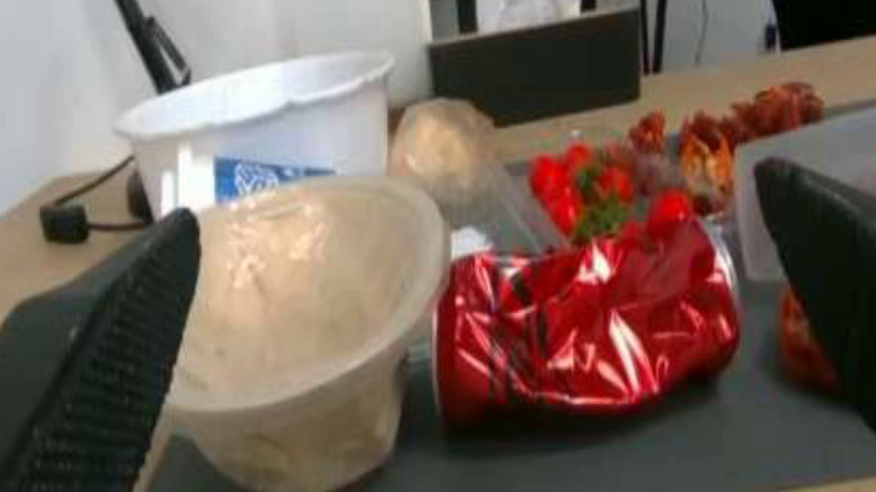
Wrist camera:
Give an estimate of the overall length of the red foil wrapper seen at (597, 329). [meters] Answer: 0.128 m
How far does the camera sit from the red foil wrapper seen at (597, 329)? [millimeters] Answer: 302 mm
